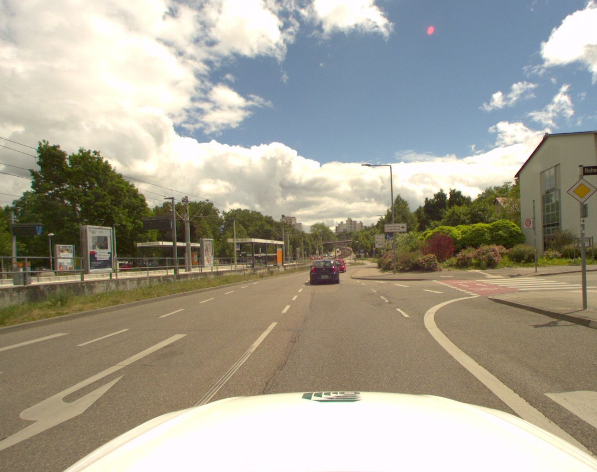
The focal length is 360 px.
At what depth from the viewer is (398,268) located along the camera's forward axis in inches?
1078

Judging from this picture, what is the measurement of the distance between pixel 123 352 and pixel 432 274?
65.8ft

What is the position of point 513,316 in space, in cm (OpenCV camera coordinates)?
(510, 188, 792)

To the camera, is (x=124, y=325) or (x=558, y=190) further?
(x=558, y=190)

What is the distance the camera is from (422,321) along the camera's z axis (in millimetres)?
8080

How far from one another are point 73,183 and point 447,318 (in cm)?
4321

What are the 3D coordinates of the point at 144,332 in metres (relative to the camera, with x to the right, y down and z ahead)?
(-3.25, 2.06, 7.79)

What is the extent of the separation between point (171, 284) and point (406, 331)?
14.5 meters

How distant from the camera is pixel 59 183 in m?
39.2

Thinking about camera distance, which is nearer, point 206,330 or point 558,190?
point 206,330

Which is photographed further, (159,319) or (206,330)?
(159,319)

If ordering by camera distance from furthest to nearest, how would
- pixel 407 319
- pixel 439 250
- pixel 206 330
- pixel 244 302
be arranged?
pixel 439 250, pixel 244 302, pixel 407 319, pixel 206 330

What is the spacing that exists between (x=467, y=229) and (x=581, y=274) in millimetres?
17214

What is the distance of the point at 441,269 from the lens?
24276 millimetres

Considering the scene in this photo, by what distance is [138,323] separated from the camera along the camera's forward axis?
9.06 metres

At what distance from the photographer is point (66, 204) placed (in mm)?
40550

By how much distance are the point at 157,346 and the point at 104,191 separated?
1513 inches

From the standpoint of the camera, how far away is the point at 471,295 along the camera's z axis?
12.2 metres

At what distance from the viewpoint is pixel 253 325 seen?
8352mm

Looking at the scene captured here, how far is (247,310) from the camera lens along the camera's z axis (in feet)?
34.9

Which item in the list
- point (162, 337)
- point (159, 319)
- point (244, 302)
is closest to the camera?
point (162, 337)

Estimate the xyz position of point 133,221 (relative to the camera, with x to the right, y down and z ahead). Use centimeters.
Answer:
(-2142, -172, 4878)

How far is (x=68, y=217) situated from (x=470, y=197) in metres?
61.0
